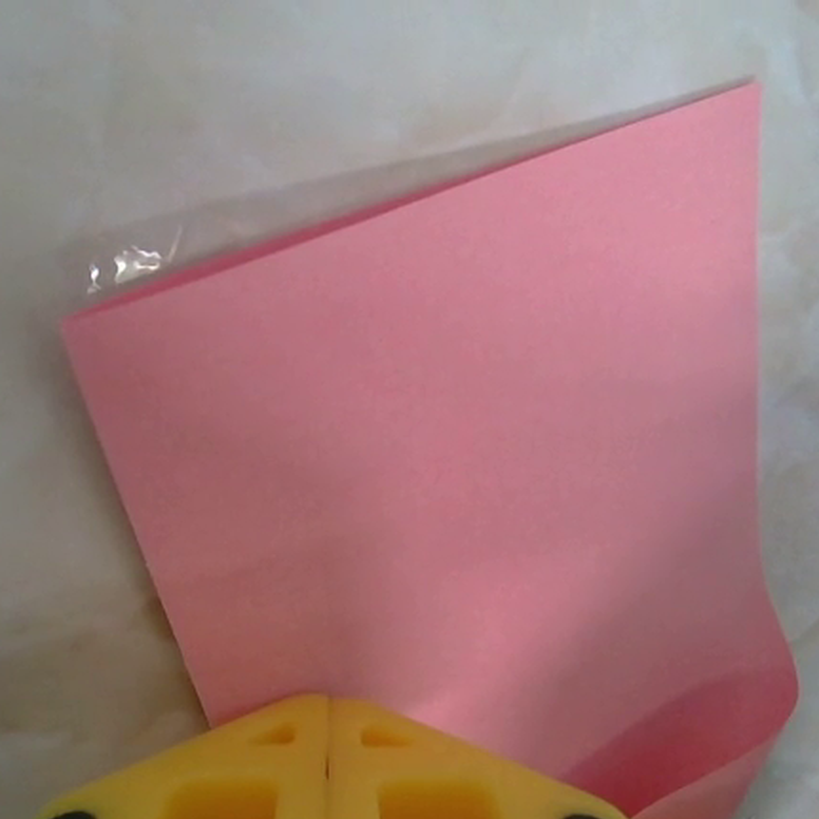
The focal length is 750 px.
How far ahead, along the approach direction, is the sheet at (489, 420) from the gripper fingers in inches?
=> 0.6
gripper to the sheet at (489, 420): go left or go right?
=> right
